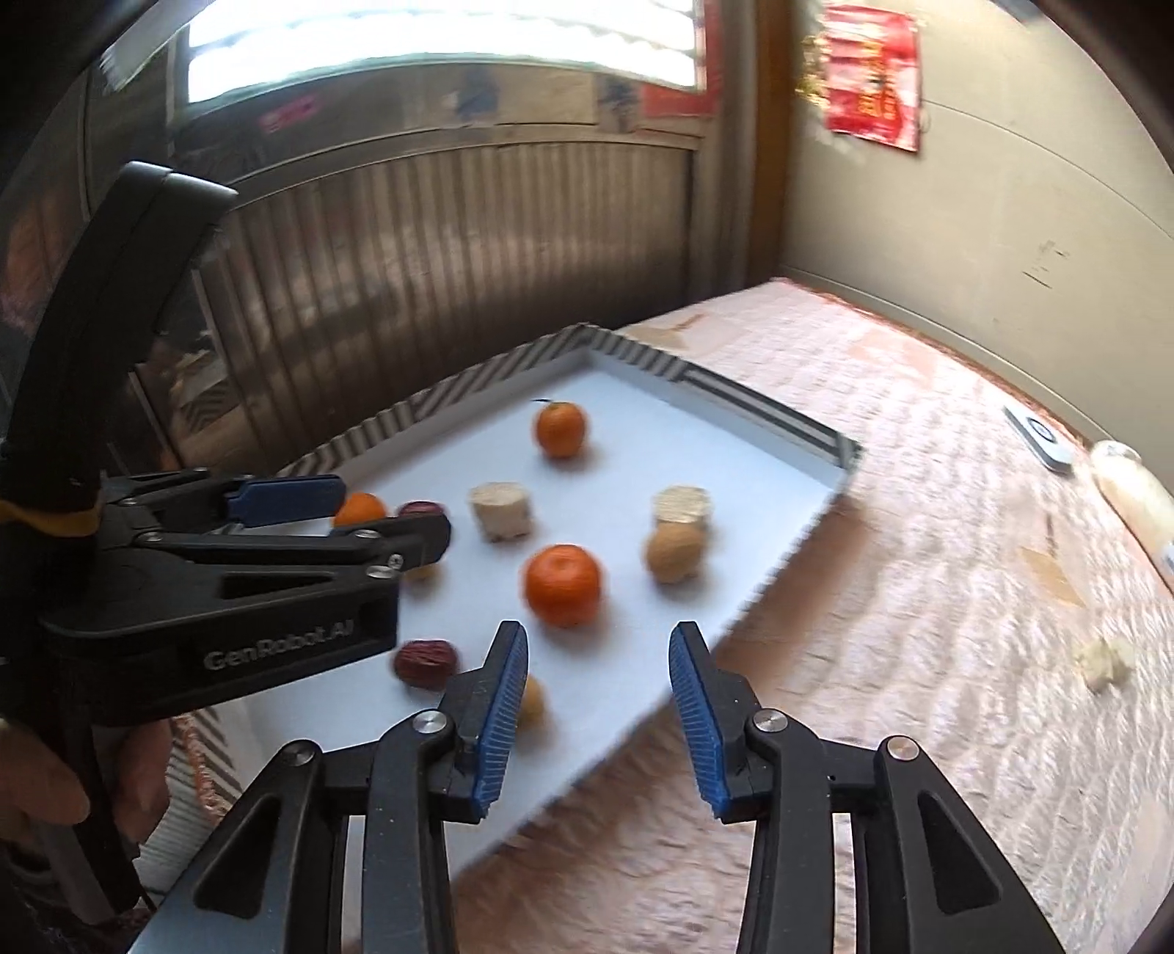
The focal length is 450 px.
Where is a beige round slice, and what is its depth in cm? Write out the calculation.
Pixel: (499, 505)
Endpoints: (496, 482), (506, 539)
Apparent span = sqrt((506 - 496)^2 + (539 - 482)^2) = 58 px
Actual span ≈ 2.8 cm
Depth = focal length * actual span / apparent span = 450 * 2.8 / 58 = 21.7 cm
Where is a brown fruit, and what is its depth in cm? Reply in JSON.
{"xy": [425, 664], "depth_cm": 16.1}
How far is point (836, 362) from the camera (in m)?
0.368
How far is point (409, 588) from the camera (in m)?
0.203
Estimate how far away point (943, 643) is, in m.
0.168
